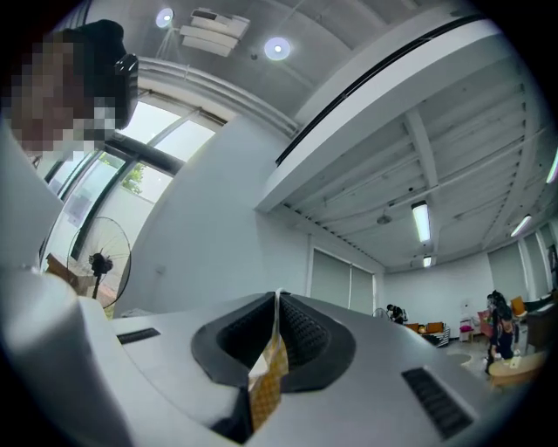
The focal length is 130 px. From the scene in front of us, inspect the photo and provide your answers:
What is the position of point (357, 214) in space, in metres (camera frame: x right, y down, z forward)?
(1.275, -0.224, 2.000)

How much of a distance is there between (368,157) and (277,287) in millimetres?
1944

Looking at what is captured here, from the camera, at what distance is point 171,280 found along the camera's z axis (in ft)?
3.520

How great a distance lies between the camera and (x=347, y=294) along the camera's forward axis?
292.1 centimetres

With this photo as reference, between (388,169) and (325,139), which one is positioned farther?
(388,169)

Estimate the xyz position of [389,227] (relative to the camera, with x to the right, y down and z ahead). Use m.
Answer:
(2.077, -0.009, 2.092)

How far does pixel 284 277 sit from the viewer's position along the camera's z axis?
73.50 inches

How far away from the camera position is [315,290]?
7.666 ft

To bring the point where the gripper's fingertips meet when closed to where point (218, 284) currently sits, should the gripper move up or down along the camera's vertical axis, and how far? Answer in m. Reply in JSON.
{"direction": "down", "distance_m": 0.580}

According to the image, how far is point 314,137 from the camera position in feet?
3.542

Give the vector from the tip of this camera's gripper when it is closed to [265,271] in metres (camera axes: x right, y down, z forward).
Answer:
(-0.189, 0.541, 1.617)

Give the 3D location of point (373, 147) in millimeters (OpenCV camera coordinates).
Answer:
(932, -805, 1032)

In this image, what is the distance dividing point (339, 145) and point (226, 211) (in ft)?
4.840

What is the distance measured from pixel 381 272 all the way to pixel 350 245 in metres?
2.780

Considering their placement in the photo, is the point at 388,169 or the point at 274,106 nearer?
the point at 388,169

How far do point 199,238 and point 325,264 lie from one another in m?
2.445

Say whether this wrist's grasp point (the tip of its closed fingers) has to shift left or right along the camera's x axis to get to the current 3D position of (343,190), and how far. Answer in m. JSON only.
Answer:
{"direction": "right", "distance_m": 0.866}

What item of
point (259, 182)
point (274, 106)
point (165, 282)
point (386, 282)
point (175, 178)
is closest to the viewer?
point (165, 282)

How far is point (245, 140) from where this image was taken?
2.267 metres

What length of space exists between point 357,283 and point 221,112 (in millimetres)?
5682

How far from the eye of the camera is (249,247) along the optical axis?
5.597 feet

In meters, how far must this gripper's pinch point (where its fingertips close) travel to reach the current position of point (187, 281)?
1.521

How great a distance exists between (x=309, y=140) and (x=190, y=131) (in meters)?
2.501

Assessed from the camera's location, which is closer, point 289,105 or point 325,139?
point 325,139

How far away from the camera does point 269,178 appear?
6.038 feet

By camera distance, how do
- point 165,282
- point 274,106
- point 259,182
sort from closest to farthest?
point 165,282 < point 259,182 < point 274,106

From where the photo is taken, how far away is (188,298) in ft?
3.667
